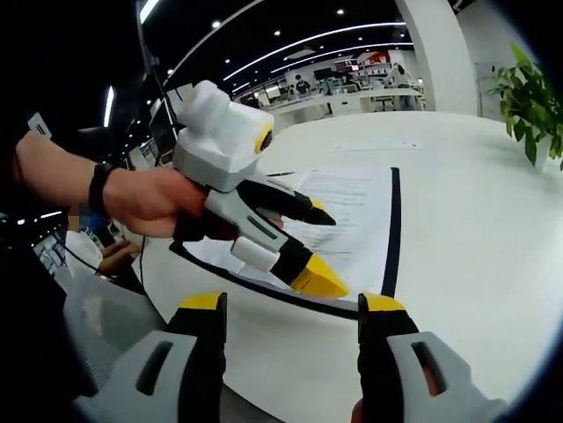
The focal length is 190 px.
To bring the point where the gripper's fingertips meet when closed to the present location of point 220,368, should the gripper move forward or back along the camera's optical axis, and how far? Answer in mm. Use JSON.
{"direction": "back", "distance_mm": 74}

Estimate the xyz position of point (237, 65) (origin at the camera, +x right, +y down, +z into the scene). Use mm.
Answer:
(-1475, -4365, 3970)

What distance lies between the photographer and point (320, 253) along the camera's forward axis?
0.759 ft

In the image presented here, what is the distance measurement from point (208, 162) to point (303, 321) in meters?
0.178

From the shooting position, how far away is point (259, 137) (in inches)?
5.03

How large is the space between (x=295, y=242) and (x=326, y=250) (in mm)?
102

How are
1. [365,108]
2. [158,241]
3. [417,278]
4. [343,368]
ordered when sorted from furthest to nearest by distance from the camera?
[365,108] > [158,241] > [417,278] > [343,368]

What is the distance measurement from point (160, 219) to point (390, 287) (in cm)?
24.2

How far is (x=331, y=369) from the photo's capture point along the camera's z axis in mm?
125

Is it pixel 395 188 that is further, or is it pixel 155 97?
pixel 155 97

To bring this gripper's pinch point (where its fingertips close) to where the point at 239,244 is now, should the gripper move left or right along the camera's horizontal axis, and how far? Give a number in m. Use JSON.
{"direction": "left", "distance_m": 0.039}

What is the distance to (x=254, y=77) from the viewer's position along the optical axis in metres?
4.496

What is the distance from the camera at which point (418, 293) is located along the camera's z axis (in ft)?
0.491

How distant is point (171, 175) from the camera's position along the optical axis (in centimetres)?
13.1

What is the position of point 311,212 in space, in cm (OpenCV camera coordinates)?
(2.7, -0.3, 21.8)

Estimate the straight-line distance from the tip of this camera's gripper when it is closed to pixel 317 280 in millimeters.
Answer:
24

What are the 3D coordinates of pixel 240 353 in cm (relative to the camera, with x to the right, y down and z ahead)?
(-5.4, 15.5, 16.2)

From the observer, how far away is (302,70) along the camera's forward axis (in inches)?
176.27

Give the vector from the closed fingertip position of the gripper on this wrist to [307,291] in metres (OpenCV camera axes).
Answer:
(0.011, -0.002, 0.014)

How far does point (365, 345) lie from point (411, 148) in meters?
0.502

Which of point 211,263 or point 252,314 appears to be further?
point 211,263

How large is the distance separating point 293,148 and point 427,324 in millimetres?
675

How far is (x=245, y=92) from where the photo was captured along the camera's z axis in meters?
4.723

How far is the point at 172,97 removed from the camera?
10.585ft

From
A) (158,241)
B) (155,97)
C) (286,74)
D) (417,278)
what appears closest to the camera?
(417,278)

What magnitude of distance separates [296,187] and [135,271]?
50.2 centimetres

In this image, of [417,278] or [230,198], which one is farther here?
[417,278]
